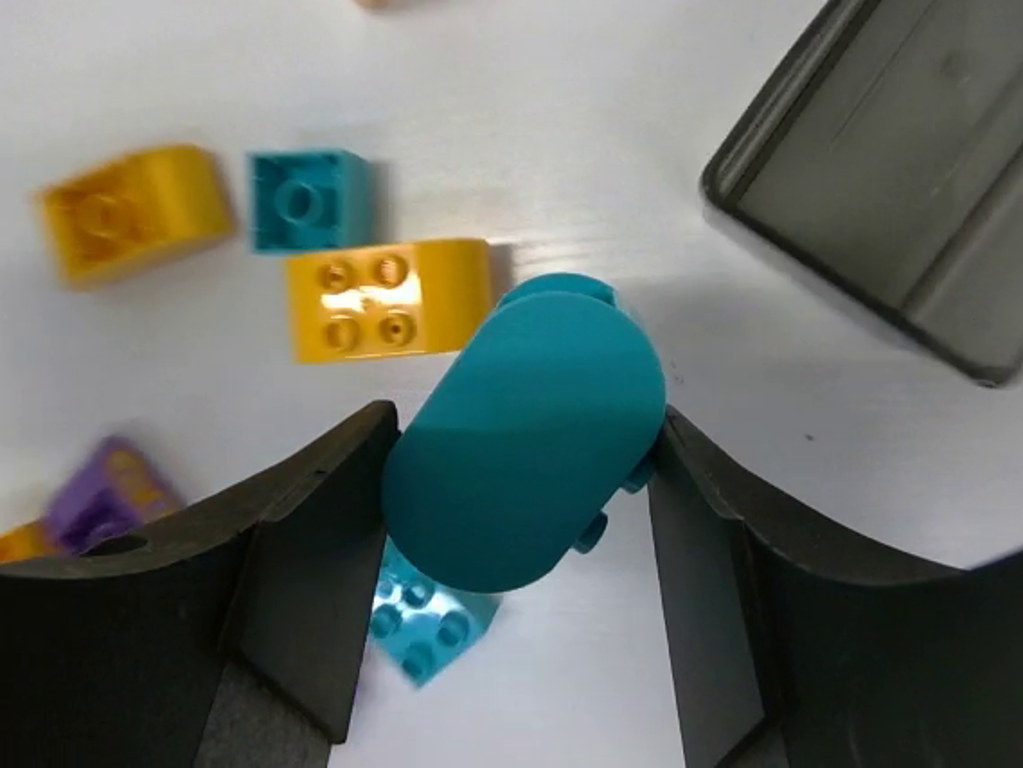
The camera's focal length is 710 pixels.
From the image, the width of the rounded cyan lego is estimated at 1.5 inches.
The longest visible dimension of the rounded cyan lego is 2.5 inches.
As the crow flies, the rounded cyan lego near (x=536, y=409) to the smoky grey container near (x=937, y=130) is 6.1 inches.
